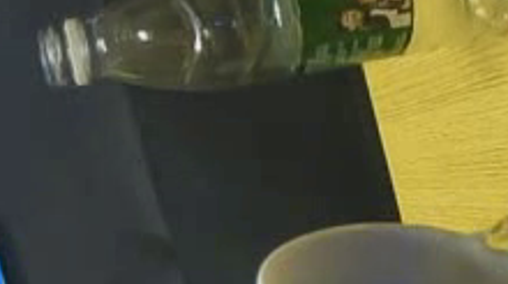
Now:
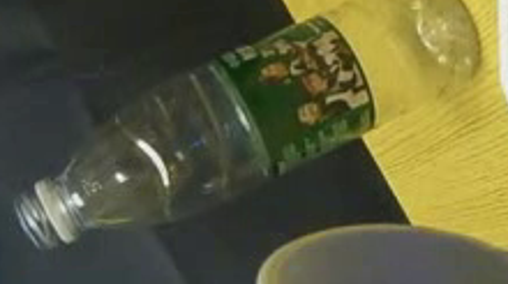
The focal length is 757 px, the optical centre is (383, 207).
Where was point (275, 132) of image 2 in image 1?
[314, 29]
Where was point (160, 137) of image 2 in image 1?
[199, 6]
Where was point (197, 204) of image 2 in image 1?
[213, 81]
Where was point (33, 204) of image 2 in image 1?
[58, 39]
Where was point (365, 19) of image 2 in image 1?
out of view
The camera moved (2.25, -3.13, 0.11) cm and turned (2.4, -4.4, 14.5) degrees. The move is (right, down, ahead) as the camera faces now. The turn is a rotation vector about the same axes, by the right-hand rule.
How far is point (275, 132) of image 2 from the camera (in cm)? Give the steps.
In image 1: (314, 29)
Lens distortion: too large to triangulate
Estimated depth ≈ 34.7 cm
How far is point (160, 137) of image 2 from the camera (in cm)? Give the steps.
In image 1: (199, 6)
Lens distortion: too large to triangulate
Estimated depth ≈ 32.5 cm
